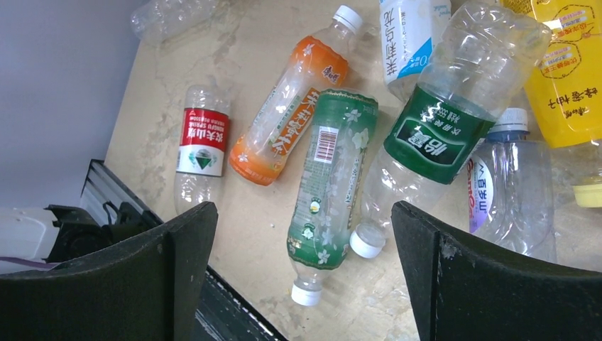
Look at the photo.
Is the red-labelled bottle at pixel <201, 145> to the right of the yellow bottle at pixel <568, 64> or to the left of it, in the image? left
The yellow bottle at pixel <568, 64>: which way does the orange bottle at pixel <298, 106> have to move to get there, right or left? right
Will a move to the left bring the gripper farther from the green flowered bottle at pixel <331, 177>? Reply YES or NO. YES
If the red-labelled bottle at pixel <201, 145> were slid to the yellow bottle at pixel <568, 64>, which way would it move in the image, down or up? up
